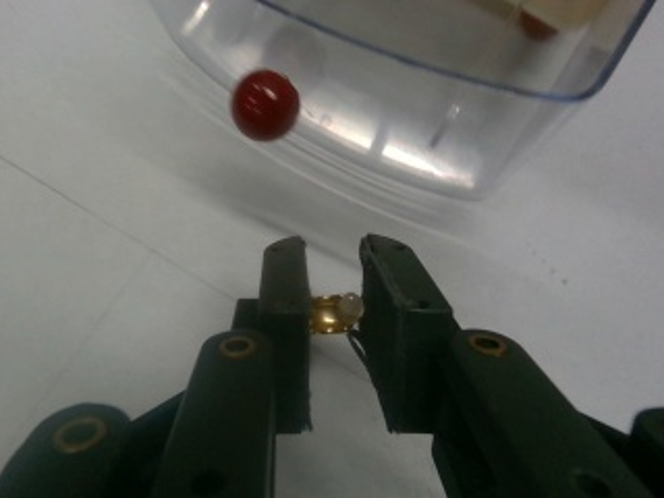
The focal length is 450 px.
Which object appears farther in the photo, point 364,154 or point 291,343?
point 364,154

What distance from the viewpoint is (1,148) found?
0.146 metres

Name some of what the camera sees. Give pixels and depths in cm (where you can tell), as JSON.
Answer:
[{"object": "pale bead", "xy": [335, 312], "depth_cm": 8.7}, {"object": "clear drawer wall", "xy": [436, 125]}, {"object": "red knob", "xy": [266, 102], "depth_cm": 10.6}]

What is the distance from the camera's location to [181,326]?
0.130 meters

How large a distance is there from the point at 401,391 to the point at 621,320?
95mm

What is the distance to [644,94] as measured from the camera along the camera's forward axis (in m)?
0.167

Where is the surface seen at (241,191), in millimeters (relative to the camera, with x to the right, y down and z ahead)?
(-30, -19, 145)

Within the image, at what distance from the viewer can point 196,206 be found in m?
0.143

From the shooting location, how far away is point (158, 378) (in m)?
0.125

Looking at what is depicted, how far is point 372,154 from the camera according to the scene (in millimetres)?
152

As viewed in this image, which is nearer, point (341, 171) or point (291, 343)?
point (291, 343)

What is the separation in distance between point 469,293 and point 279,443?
0.230ft

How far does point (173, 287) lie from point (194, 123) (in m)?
0.059

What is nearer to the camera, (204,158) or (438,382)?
(438,382)

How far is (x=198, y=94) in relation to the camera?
6.19 inches

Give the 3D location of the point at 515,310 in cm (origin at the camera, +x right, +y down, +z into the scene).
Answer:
(5.4, 1.8, 13.8)

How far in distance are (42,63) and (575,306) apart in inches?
7.90

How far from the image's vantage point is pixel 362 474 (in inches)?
4.72
